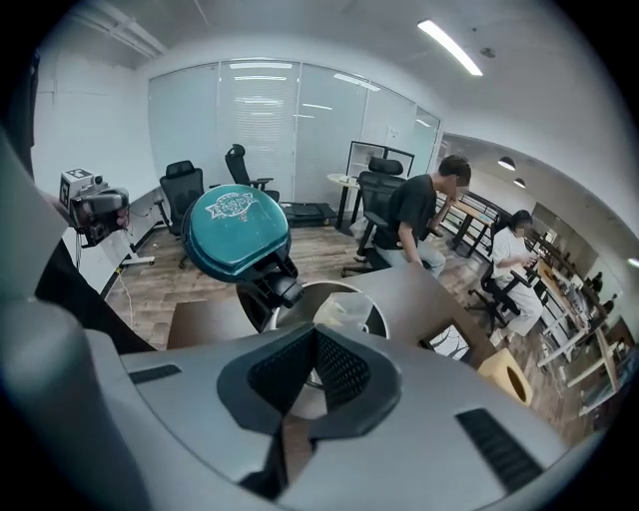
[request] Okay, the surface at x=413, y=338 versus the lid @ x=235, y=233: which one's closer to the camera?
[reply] lid @ x=235, y=233
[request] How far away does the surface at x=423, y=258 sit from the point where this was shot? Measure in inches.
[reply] 40.2
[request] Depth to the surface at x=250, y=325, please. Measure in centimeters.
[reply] 29.1
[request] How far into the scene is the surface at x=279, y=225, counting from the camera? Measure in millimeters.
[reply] 129
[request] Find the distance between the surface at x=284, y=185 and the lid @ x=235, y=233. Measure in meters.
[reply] 2.500
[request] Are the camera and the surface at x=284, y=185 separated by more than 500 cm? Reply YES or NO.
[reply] NO
